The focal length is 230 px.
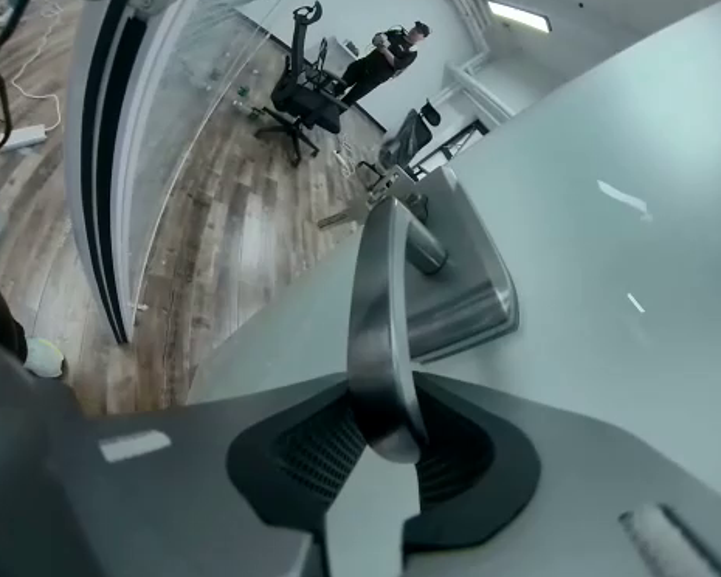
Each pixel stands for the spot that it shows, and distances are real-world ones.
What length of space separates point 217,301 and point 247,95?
172.0 cm

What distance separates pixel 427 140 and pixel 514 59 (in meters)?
2.78

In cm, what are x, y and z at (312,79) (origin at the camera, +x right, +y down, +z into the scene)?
(-46.4, -175.2, 153.9)

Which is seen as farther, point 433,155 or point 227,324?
point 433,155

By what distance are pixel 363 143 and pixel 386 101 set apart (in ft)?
3.90

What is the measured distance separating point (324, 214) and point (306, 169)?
445 mm

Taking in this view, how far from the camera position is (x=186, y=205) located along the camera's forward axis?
94.1cm

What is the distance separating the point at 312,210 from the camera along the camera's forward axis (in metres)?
1.61

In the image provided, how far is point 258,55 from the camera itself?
1.84m

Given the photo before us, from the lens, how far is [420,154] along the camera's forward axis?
12.307 feet

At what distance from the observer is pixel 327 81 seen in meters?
1.45

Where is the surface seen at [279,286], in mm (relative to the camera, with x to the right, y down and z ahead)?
(-414, -7, 1190)

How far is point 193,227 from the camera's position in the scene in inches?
37.04

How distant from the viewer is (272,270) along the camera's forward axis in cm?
119.4

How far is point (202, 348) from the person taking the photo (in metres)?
0.82

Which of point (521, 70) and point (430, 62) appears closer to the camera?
point (521, 70)

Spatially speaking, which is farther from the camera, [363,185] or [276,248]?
[363,185]
